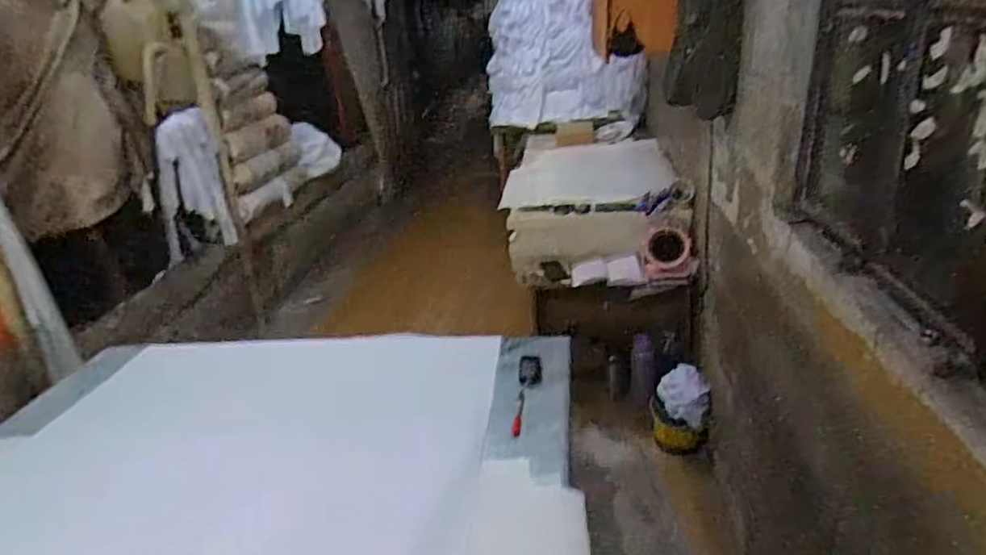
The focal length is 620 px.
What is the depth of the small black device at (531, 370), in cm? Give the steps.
Opposite edges: (530, 355), (530, 386)
Actual size parallel to the image plane ≈ 6.7 cm
Size in the image = 386 − 355 = 31 px
Distance = focal length × actual size / size in the image = 620 × 6.7 / 31 = 134.0 cm
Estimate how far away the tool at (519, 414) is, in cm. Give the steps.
Opposite edges: (523, 391), (515, 438)
Actual size parallel to the image plane ≈ 9.2 cm
Size in the image = √((523 − 515)² + (438 − 391)²) = 48 px
Distance = focal length × actual size / size in the image = 620 × 9.2 / 48 = 118.8 cm
